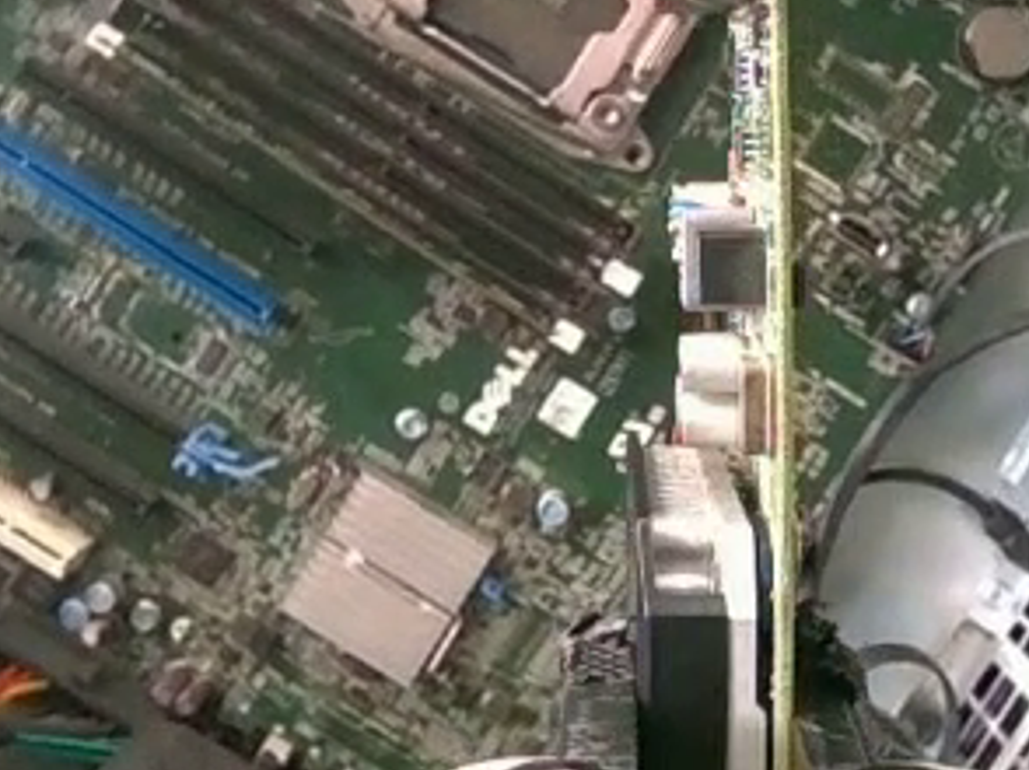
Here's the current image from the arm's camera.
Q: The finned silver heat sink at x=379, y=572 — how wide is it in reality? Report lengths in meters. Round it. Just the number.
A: 0.04
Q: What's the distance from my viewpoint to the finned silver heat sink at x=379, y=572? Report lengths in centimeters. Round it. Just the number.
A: 36
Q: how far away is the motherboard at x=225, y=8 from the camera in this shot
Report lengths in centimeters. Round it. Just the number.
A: 36
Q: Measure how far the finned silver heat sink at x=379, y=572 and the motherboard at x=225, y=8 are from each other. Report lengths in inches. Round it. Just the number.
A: 6
